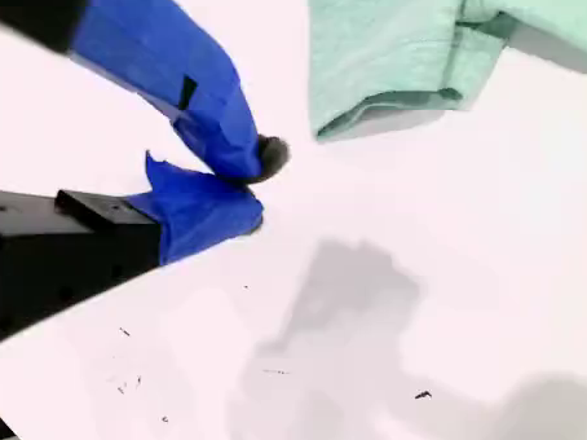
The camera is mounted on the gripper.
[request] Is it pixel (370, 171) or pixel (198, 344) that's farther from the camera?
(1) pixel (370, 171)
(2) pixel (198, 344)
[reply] 2
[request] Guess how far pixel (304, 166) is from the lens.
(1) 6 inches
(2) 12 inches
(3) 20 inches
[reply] 1
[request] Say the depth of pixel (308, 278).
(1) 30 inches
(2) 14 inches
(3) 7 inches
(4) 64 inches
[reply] 3
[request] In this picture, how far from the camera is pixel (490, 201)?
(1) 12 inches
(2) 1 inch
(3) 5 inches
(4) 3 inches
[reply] 3
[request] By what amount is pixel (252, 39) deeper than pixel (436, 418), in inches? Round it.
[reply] 1 inch
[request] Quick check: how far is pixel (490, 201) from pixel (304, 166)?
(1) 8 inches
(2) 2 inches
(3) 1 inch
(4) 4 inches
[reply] 2
